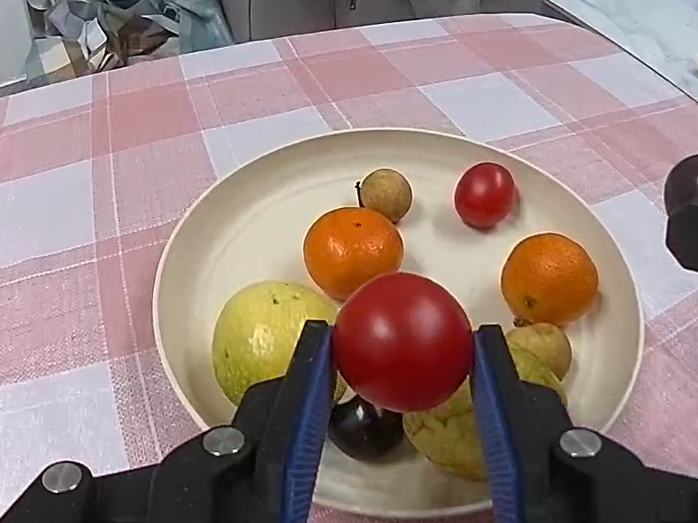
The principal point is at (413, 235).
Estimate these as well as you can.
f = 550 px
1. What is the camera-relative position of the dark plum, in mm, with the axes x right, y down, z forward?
(-12, 73, 162)
